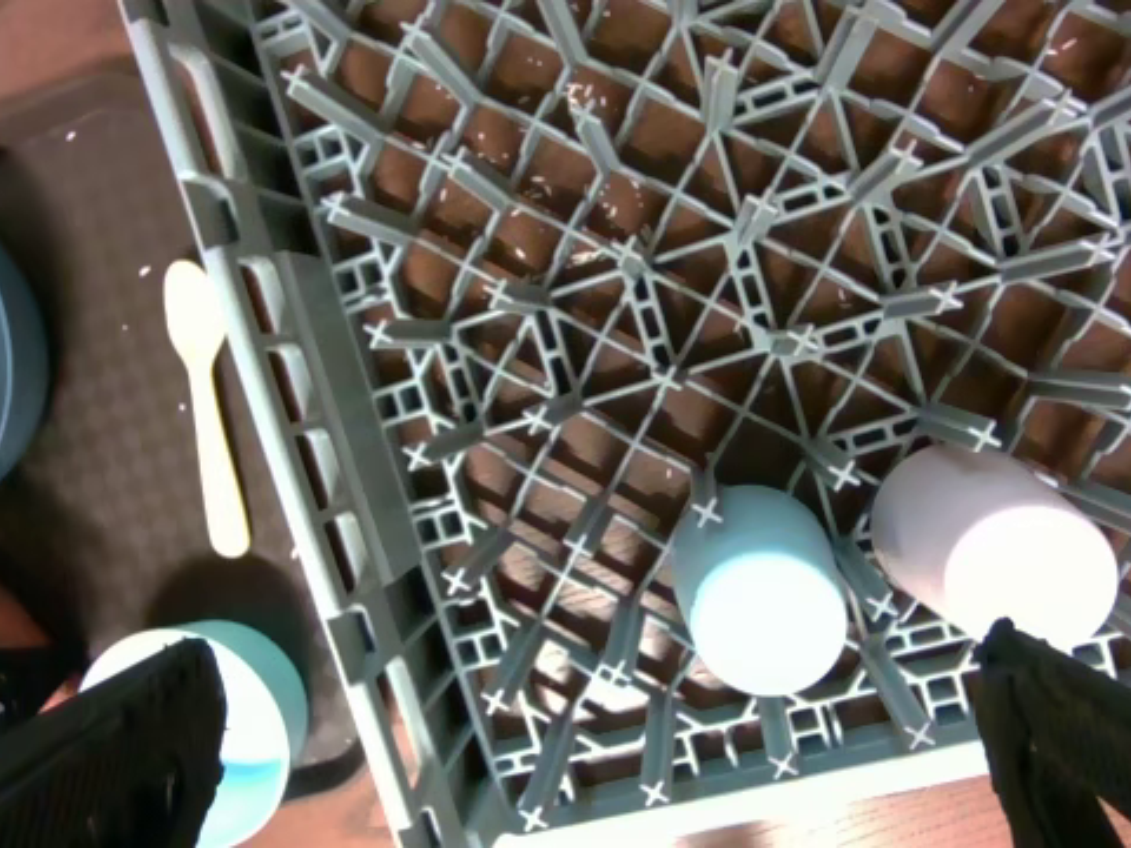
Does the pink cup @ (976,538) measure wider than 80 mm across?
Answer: no
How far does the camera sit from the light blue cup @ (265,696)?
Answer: 397 mm
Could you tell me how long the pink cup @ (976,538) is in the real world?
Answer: 100 mm
